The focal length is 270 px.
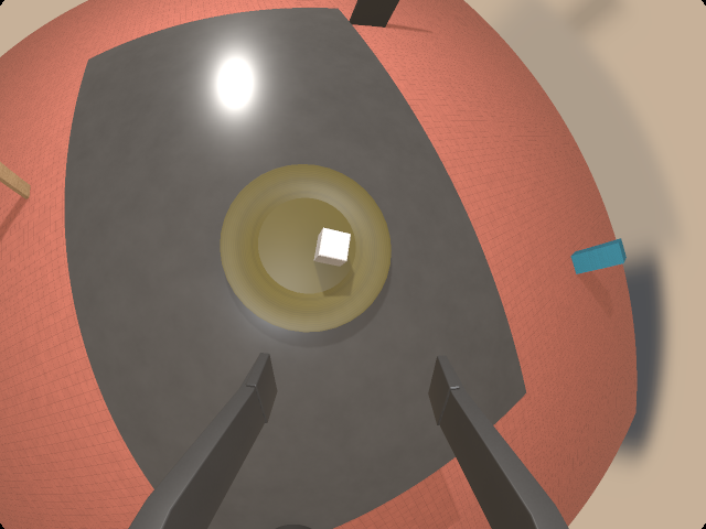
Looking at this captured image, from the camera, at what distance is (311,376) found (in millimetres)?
373

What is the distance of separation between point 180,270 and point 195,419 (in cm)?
22.1

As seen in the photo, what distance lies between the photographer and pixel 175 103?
0.381 meters

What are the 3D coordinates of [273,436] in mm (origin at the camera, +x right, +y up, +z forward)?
(-118, -256, 336)

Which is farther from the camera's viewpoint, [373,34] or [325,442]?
[373,34]

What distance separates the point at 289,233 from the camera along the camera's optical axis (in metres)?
0.401

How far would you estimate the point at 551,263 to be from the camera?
194.4cm

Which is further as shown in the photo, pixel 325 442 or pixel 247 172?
pixel 247 172

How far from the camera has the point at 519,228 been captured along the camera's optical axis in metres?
1.867

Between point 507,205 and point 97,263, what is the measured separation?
7.589 ft

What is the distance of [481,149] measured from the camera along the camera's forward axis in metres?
1.918

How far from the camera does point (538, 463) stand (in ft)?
5.096

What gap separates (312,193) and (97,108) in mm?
528

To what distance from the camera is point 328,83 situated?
0.489 m

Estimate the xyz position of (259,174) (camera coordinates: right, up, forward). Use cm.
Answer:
(-15.1, 14.6, 40.8)

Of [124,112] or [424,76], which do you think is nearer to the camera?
[124,112]

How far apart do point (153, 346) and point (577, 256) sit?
9.890 feet
